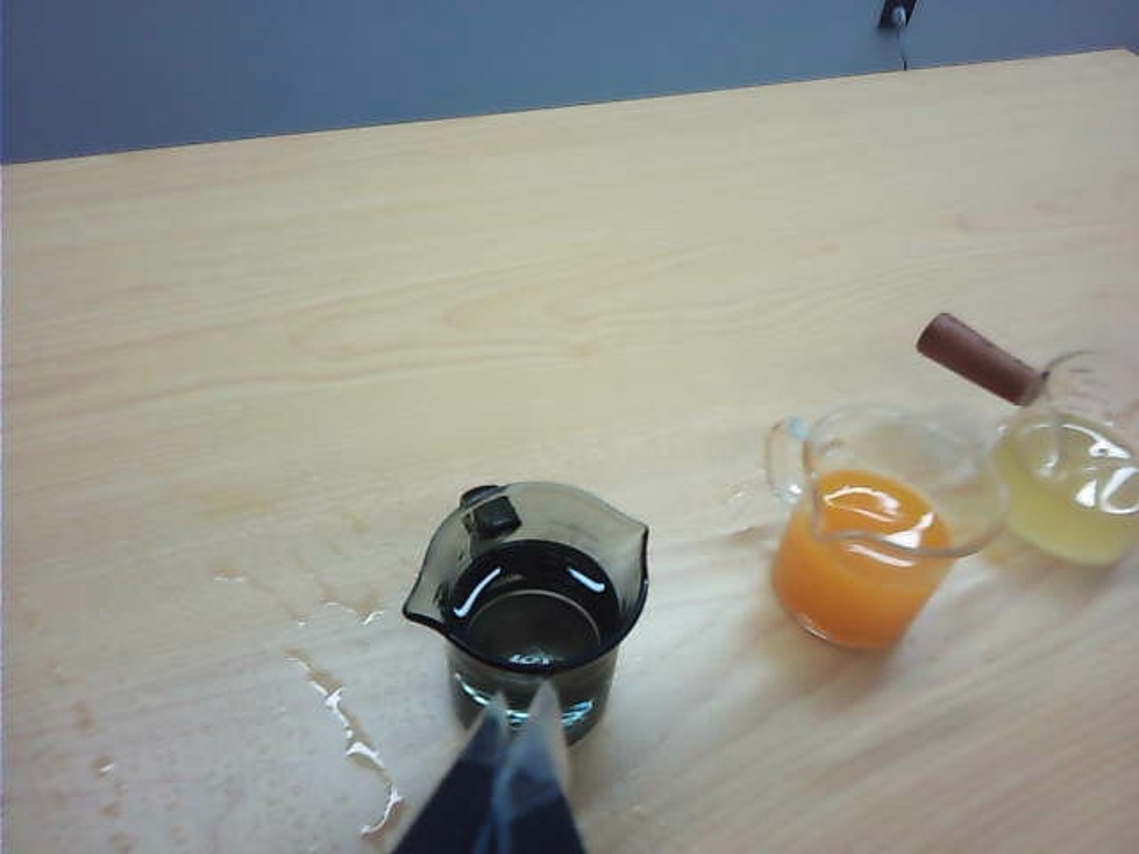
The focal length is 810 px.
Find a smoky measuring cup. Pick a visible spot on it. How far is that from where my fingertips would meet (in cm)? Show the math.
Where the fingertips would meet: pixel (505, 753), depth ≈ 9.5 cm
Smoky measuring cup: pixel (527, 607), depth ≈ 23.7 cm
Ahead = object depth − fingertip depth = 23.7 − 9.5 = 14.2 cm
Right of the fingertips ≈ -0.7 cm
Down from the fingertips ≈ 1.4 cm
Straight-line distance = √(ahead² + right² + down²) = √(14.2² + (-0.7)² + 1.4²) = 14.3 cm
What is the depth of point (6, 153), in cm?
142.5
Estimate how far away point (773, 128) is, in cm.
53.5
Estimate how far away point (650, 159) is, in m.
0.493
